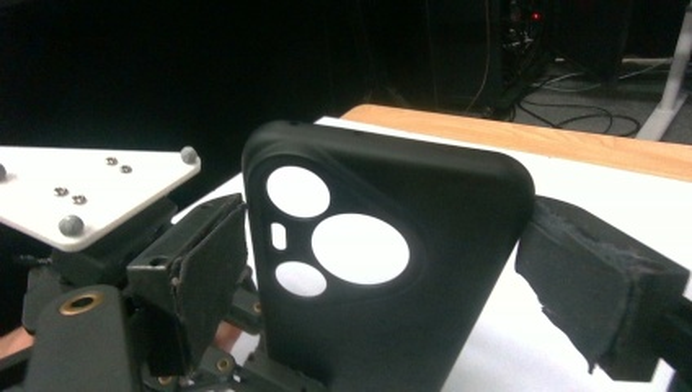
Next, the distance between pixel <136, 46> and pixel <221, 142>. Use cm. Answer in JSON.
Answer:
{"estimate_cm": 35.5}
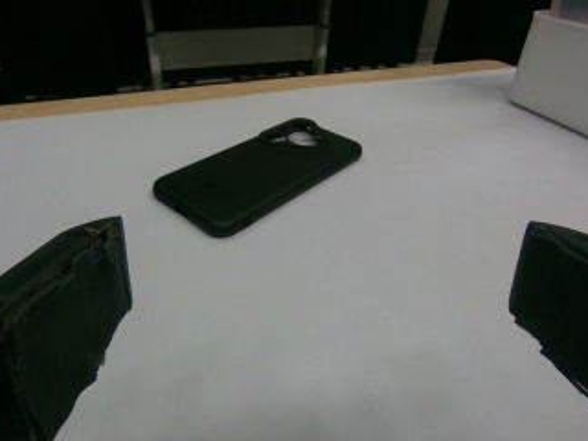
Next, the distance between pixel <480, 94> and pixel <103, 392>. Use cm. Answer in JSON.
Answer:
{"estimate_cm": 50.9}
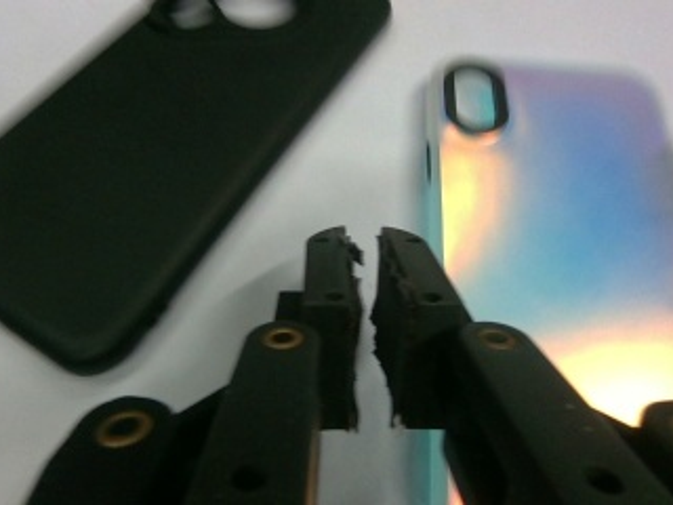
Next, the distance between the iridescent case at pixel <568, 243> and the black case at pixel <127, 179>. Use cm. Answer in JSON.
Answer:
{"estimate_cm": 12.8}
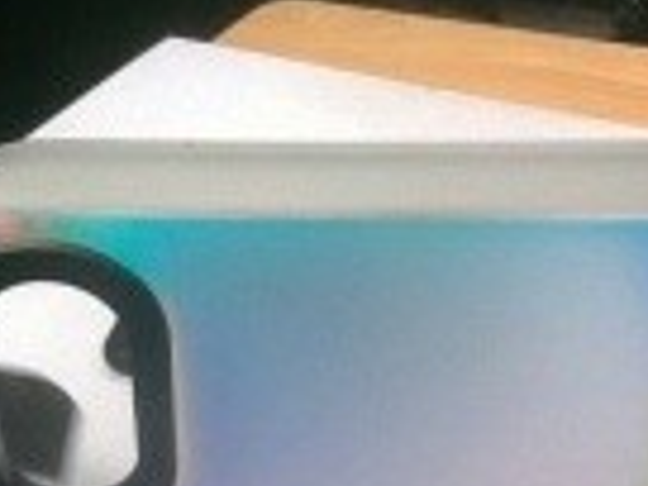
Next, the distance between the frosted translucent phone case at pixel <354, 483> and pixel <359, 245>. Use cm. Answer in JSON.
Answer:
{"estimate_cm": 2.2}
